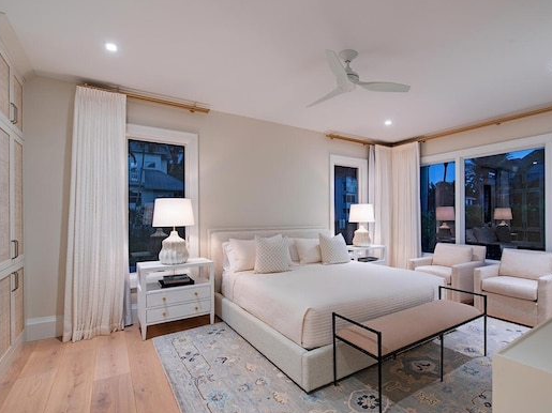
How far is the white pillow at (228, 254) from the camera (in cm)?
378.9
